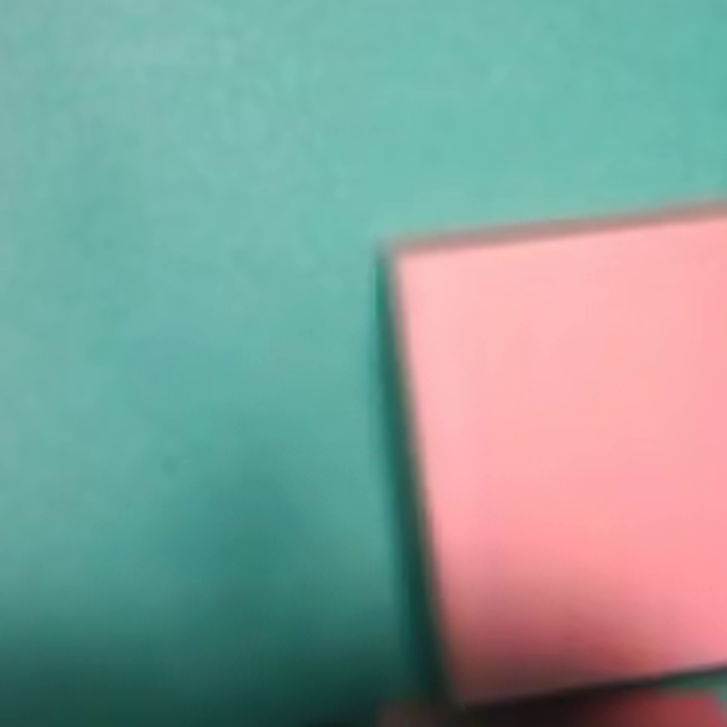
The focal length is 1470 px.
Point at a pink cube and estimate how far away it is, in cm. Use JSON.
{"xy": [635, 386], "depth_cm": 9.3}
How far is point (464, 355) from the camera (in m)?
0.091
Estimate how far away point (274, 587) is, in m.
0.121
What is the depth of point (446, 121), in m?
0.116
